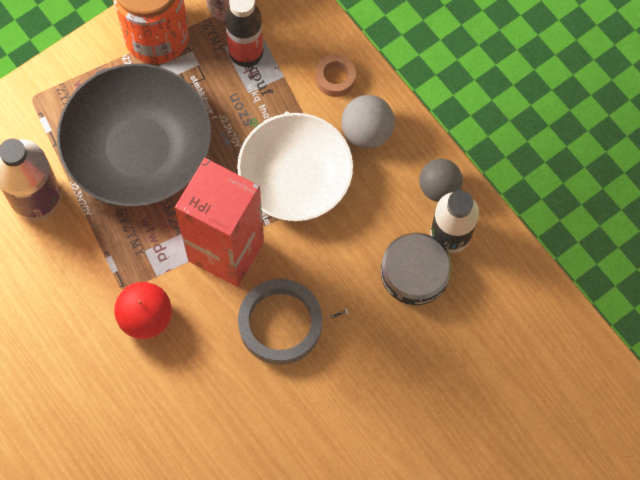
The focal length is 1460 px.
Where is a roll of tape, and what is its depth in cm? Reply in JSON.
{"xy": [337, 63], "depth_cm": 186.6}
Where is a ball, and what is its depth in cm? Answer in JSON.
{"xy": [440, 179], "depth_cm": 177.6}
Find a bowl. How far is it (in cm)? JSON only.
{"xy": [297, 165], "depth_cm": 183.1}
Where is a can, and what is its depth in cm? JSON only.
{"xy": [416, 268], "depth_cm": 175.9}
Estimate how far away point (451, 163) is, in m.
1.790
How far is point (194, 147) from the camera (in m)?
1.819
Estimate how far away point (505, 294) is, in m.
1.787
